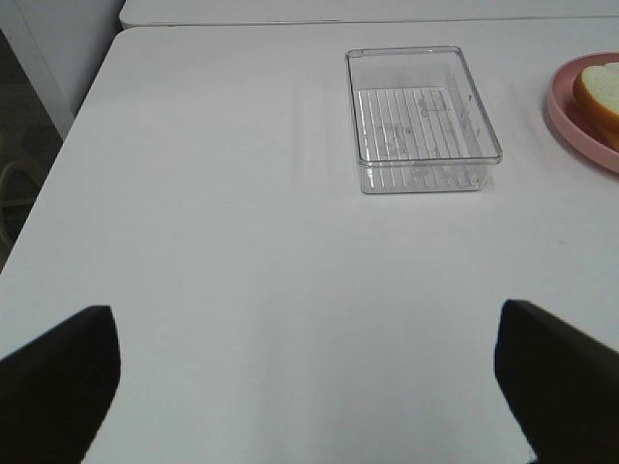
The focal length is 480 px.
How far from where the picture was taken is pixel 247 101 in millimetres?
575

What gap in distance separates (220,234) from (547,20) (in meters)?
0.568

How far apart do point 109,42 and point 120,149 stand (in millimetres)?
262

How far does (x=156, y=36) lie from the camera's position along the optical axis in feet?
2.204

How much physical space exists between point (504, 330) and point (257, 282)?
0.307 meters

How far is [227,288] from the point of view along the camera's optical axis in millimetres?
405

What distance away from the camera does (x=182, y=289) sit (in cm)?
40.5

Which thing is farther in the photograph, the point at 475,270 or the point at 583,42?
the point at 583,42

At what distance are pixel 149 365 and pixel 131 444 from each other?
0.179ft

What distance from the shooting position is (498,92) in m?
0.581

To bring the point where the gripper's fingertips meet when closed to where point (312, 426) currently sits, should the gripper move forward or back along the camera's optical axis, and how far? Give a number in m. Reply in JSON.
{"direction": "forward", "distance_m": 0.210}

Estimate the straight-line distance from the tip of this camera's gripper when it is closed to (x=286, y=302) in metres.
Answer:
0.279

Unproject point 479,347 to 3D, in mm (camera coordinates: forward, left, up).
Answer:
(368, -131, -105)

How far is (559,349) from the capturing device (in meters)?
0.096

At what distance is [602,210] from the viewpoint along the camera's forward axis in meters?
0.458

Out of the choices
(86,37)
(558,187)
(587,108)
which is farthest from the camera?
(86,37)

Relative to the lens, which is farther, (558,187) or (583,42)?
(583,42)

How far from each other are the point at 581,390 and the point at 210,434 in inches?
11.52

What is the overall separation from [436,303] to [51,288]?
1.060ft

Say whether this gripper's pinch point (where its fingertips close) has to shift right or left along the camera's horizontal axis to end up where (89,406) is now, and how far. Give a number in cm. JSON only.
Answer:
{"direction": "left", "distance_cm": 4.8}

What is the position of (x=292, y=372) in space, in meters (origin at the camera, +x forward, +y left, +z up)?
(0.356, 0.011, -0.121)

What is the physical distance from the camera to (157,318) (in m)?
0.388

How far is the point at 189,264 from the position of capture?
16.62 inches

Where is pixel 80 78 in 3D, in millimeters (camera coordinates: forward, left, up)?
(614, 289, 168)

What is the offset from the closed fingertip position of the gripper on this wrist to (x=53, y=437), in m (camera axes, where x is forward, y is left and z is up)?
(-0.029, 0.048, -0.012)

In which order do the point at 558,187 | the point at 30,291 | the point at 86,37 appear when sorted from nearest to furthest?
the point at 30,291 → the point at 558,187 → the point at 86,37

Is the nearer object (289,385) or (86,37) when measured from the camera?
(289,385)
